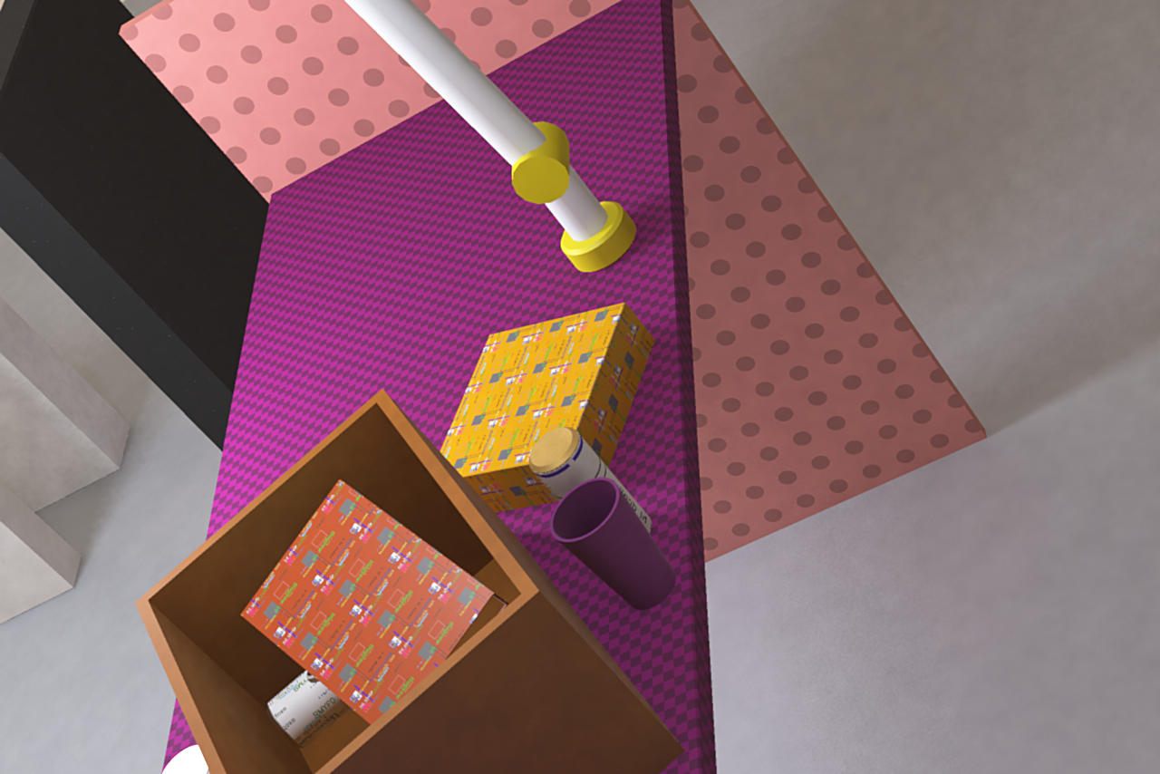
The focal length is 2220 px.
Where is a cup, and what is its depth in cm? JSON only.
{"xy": [613, 542], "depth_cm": 191.7}
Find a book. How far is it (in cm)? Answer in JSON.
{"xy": [368, 604], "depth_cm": 185.6}
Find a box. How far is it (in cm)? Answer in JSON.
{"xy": [544, 396], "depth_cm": 219.0}
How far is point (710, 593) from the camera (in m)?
3.392
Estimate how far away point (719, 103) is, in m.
2.908
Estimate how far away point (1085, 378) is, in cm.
324.8
